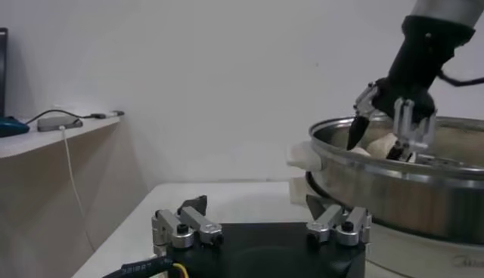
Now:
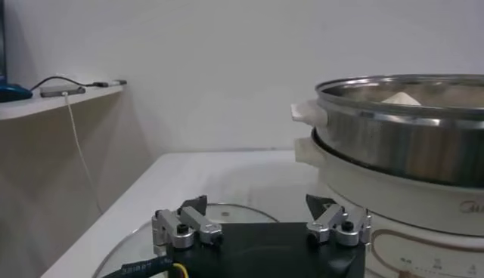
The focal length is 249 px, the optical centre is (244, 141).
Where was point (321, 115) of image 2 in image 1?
[314, 159]
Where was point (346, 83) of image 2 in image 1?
[339, 122]
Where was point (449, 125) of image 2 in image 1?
[437, 182]
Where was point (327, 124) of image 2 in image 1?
[321, 169]
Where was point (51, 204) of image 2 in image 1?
[40, 234]
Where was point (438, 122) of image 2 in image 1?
[426, 178]
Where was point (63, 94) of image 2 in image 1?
[60, 128]
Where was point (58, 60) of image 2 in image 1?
[57, 91]
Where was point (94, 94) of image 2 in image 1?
[91, 127]
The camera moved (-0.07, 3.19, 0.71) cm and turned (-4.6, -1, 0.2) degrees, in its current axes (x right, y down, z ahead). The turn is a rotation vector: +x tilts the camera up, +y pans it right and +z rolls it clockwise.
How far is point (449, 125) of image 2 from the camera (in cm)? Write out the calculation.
Match in image 1: (437, 182)
Lens distortion: small
Corrected for the turn = (437, 182) rotated by (4.6, 1, -0.2) degrees = (442, 161)
Parallax in y = 161 - 125 = 36 px
Pixels from centre = 161 - 141 = 20 px
Depth = (focal length * move down - pixels from centre * move ahead) / parallax = (249 * 3.19 - 20 * 0.71) / 36 = (794.31 - 14.2) / 36 = 780.11 / 36 = 21.7 cm
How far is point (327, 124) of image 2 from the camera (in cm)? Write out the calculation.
Match in image 1: (321, 169)
Lens distortion: small
Corrected for the turn = (321, 169) rotated by (4.6, 1, -0.2) degrees = (325, 149)
Parallax in y = 149 - 124 = 25 px
Pixels from centre = 149 - 141 = 8 px
Depth = (focal length * move down - pixels from centre * move ahead) / parallax = (249 * 3.19 - 8 * 0.71) / 25 = (794.31 - 5.68) / 25 = 788.63 / 25 = 31.5 cm
